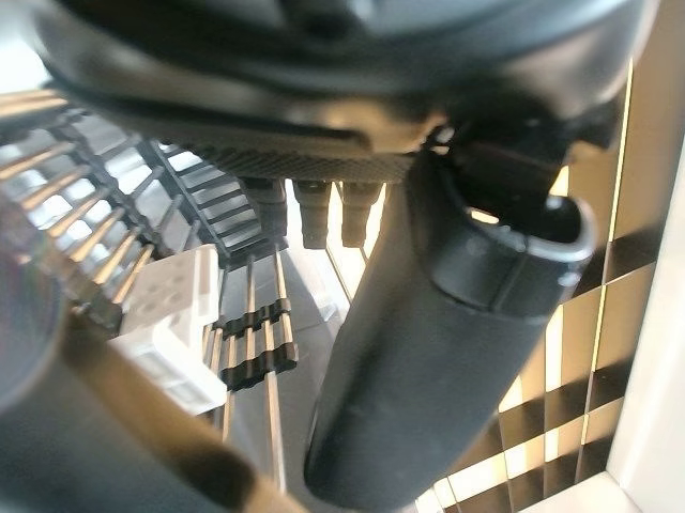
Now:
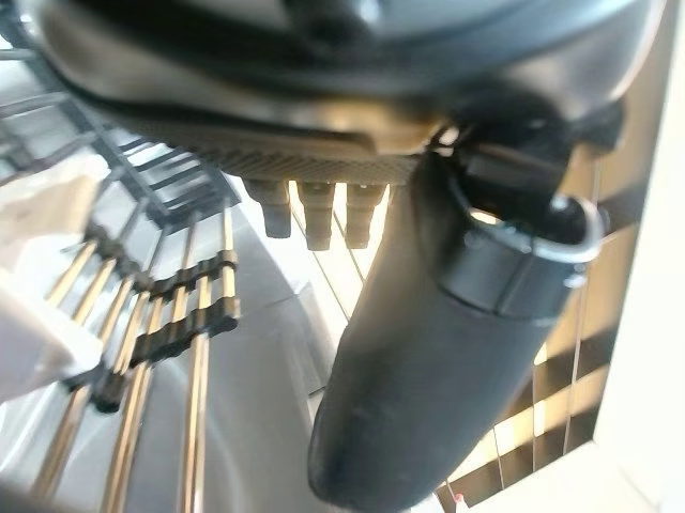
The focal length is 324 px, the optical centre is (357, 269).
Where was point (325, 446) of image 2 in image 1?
on the gripper
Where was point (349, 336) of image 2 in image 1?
on the gripper
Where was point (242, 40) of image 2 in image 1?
on the gripper
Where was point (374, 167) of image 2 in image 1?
on the gripper
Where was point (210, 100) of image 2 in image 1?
on the gripper
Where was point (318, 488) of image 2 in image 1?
on the gripper
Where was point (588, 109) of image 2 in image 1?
on the gripper
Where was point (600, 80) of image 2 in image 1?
on the gripper
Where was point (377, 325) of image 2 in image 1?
on the gripper
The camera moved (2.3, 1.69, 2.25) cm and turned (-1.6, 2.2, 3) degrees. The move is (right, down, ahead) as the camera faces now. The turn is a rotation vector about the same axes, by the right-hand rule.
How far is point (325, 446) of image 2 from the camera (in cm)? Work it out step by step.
In image 1: it moves with the camera, so can't triangulate
Estimated depth ≈ 9.0 cm
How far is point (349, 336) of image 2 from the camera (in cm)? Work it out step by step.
In image 1: it moves with the camera, so can't triangulate
Estimated depth ≈ 7.6 cm
